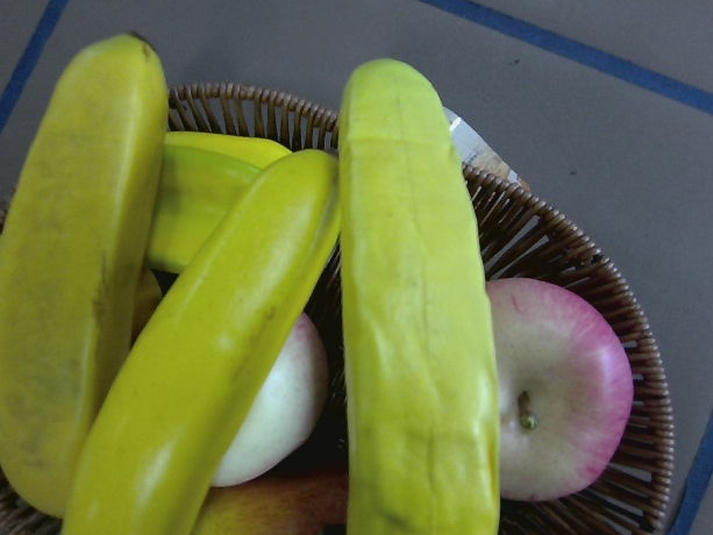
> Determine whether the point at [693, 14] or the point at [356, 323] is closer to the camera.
The point at [356, 323]
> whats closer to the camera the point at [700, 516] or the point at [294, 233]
The point at [294, 233]
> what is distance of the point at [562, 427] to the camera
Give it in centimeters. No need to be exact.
18 cm
